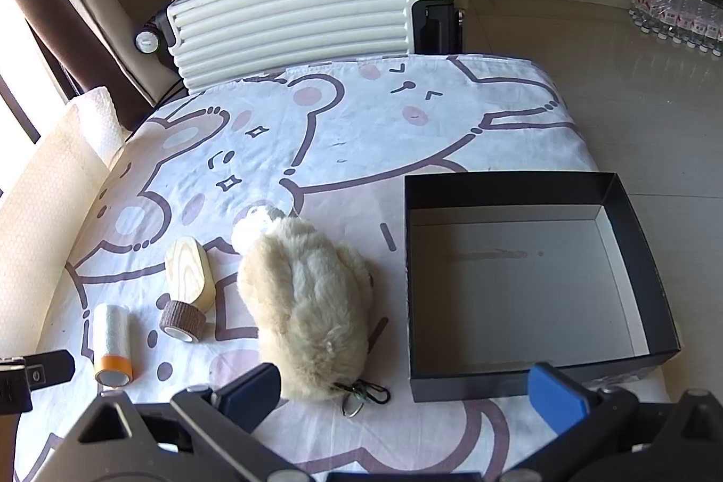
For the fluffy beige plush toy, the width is 0.104 metres.
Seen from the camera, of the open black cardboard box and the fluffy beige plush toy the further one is the open black cardboard box.
